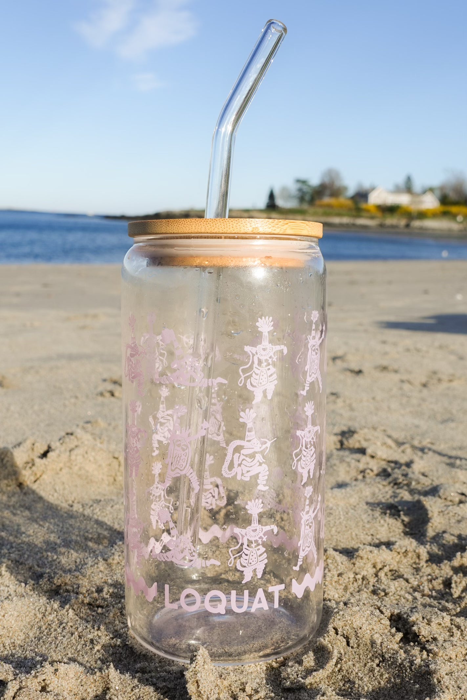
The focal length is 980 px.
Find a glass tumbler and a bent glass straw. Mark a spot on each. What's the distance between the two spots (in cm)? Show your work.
Glass tumbler: at (223, 436), depth ≈ 33.8 cm
Bent glass straw: at (206, 276), depth ≈ 33.0 cm
Offset in the image plane ≈ 5.5 cm
Depth offset = 33.8 - 33.0 = 0.8 cm
Total distance = √(offset in the image plane² + depth offset²) = √(5.5² + 0.8²) = 5.6 cm
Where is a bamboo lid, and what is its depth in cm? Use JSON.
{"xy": [223, 228], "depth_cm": 31.8}
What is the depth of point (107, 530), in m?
0.433
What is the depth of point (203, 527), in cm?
35.6
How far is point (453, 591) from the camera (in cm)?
37.8
